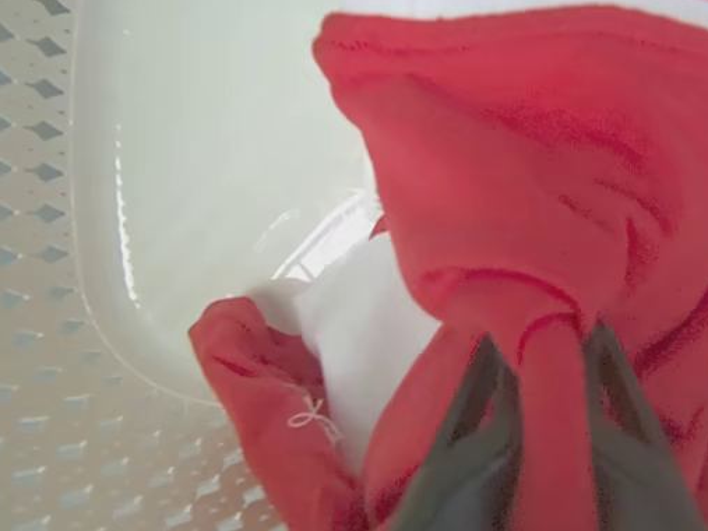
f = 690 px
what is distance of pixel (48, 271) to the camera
Approximately 24.2 cm
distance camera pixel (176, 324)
Approximately 25.7 cm
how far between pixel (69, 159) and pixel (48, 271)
Approximately 3.7 cm
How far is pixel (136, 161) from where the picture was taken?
Approximately 25.6 cm
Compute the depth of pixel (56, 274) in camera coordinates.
Approximately 24.4 cm
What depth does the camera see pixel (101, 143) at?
Approximately 25.8 cm
